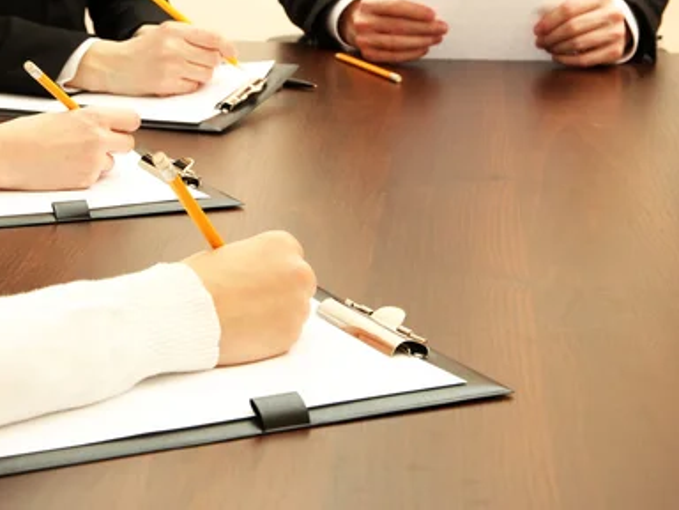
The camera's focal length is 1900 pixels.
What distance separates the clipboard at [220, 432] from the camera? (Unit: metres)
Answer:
1.058
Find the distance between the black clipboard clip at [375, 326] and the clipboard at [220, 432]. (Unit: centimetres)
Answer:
15.3
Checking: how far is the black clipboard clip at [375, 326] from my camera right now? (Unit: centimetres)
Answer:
116.5
